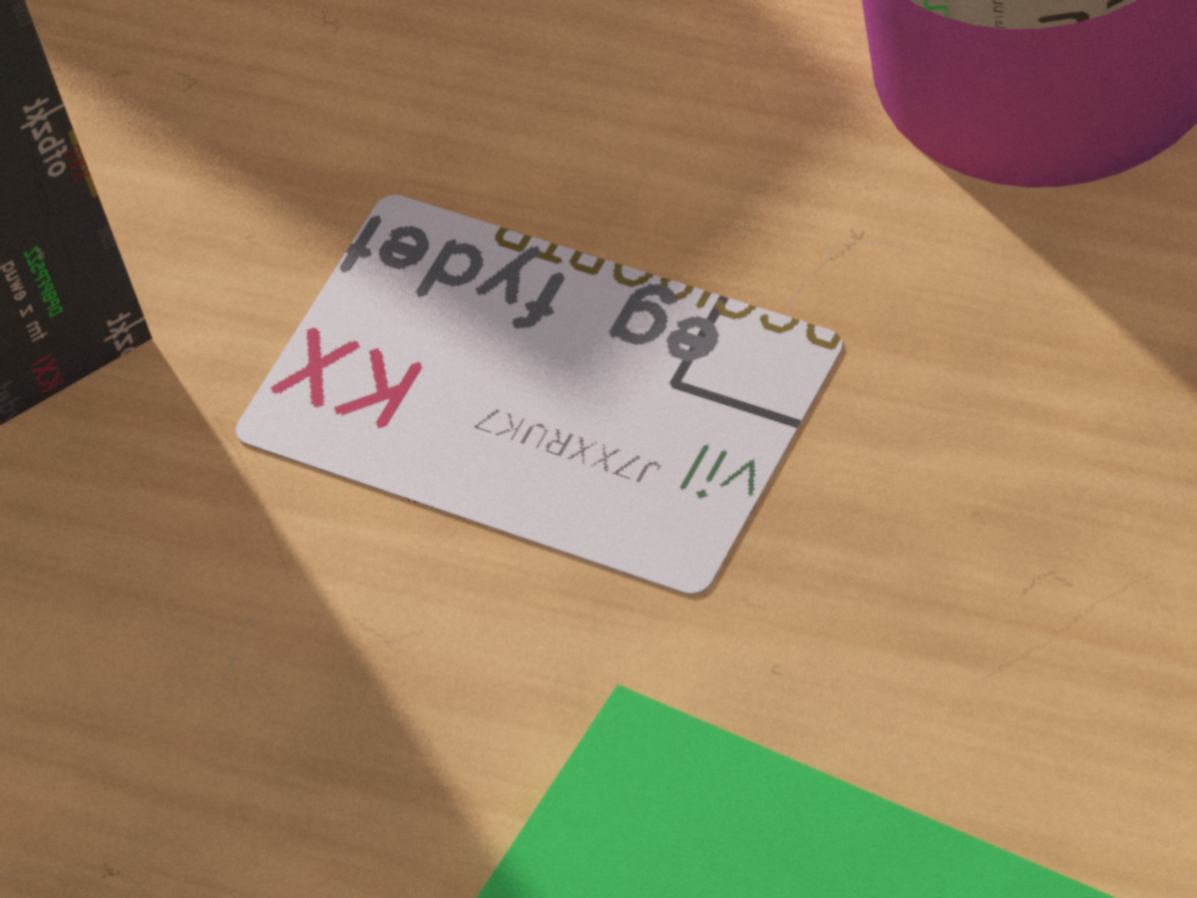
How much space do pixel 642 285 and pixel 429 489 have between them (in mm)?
51

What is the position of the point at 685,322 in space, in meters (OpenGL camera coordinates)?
(0.014, 0.020, -0.735)

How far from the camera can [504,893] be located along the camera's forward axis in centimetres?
67.5

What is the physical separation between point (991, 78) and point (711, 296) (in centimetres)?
5.8

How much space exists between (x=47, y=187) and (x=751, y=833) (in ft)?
0.496

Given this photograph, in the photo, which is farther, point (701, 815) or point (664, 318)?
point (664, 318)

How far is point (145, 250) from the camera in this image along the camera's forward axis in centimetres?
76.2

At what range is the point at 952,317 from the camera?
72.9 centimetres

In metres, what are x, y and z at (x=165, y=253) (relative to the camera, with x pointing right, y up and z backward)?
(-0.073, 0.033, -0.761)

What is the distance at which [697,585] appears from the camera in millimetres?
705

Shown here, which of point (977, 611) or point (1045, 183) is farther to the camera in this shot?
point (1045, 183)

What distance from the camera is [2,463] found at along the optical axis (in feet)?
2.429

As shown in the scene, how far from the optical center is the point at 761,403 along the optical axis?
0.724 m

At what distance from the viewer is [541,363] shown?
735 millimetres

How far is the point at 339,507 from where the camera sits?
72.5 centimetres

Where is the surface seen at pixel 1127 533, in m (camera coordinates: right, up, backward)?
(0.082, -0.013, -0.700)

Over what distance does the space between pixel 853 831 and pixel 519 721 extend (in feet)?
0.189

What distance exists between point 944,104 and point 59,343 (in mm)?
149

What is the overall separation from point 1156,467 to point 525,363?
10.4cm

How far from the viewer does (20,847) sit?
69.7cm
